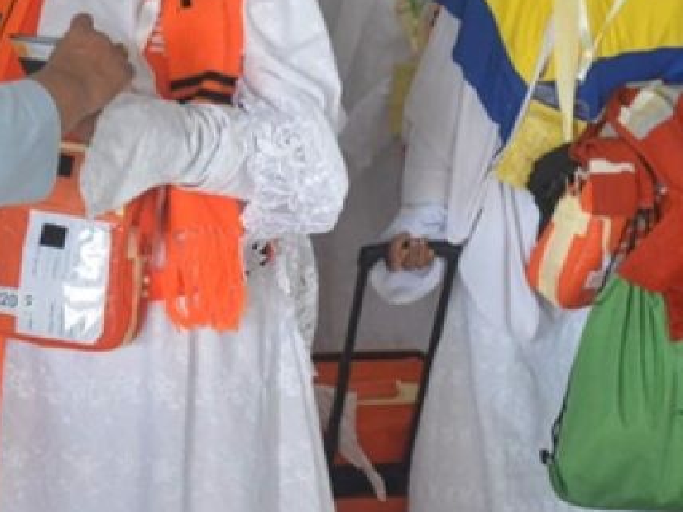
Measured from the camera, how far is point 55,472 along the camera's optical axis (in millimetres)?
2495

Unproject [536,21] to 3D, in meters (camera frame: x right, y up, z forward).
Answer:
(0.32, 0.38, 3.05)

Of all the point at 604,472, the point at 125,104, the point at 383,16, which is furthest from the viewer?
the point at 383,16

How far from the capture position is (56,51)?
201 centimetres

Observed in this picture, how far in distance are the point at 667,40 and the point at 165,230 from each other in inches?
39.8

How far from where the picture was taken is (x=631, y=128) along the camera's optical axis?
9.73 ft

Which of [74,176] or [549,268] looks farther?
[549,268]

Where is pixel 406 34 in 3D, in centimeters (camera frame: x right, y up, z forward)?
(15, 52, 436)

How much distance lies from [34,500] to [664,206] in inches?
43.0

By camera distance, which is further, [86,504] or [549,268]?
[549,268]

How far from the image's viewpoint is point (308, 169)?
2462 millimetres

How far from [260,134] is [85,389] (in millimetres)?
411

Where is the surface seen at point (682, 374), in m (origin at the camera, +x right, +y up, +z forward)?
(0.53, -0.18, 2.96)

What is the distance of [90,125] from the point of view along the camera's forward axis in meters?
2.24

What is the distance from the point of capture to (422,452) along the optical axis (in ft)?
10.7

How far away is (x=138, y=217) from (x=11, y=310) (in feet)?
0.66

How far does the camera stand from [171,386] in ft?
8.22

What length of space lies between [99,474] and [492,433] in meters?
0.88

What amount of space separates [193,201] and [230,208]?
0.17ft

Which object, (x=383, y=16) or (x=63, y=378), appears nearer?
(x=63, y=378)

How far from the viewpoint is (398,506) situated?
352 cm

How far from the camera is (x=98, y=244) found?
2382 millimetres

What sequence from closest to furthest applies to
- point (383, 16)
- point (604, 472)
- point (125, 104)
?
point (125, 104) < point (604, 472) < point (383, 16)
